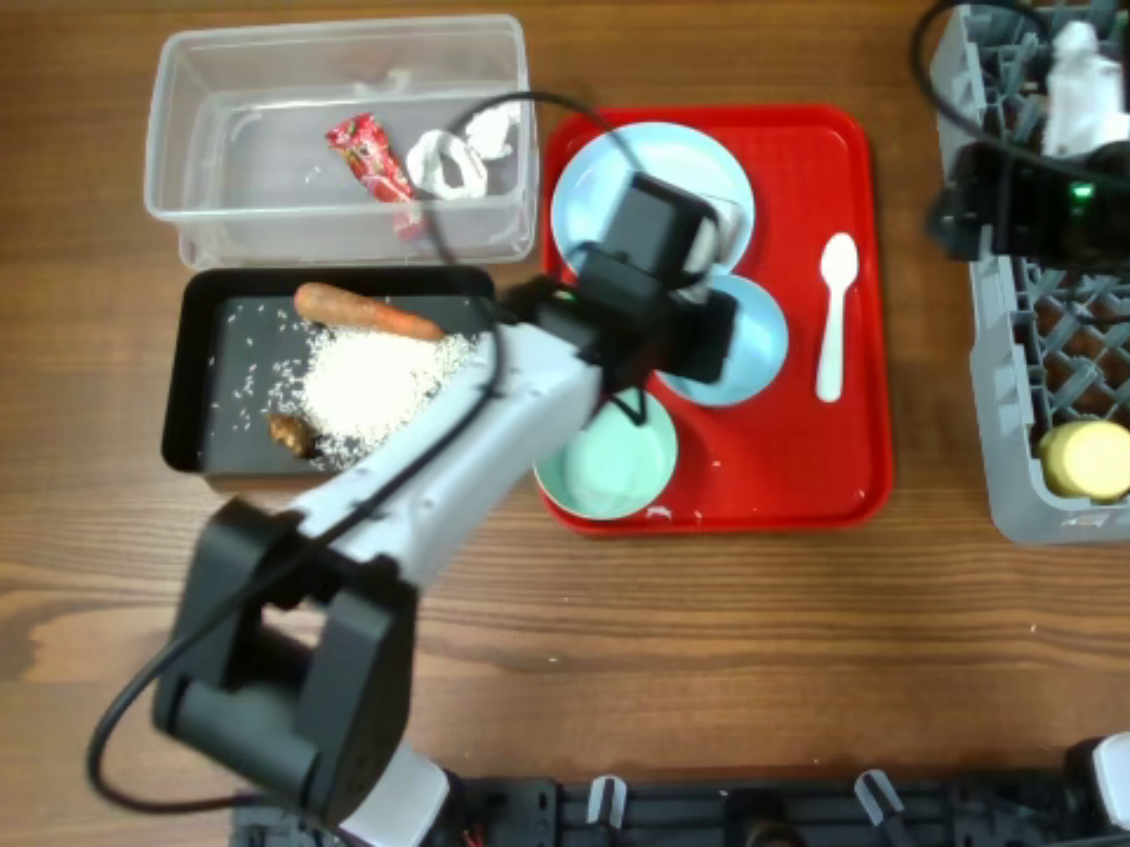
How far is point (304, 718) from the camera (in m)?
0.439
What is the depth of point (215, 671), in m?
0.446
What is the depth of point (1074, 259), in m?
0.634
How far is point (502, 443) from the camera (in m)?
0.513
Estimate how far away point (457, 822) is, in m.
0.704
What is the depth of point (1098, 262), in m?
0.640
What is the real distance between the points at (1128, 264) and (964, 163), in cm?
12.0
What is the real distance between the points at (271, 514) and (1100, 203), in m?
0.445
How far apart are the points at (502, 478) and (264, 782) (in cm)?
16.8
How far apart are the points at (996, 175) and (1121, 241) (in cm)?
8.2
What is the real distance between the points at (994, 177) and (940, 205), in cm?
6.3
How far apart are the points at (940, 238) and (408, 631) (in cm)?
40.7
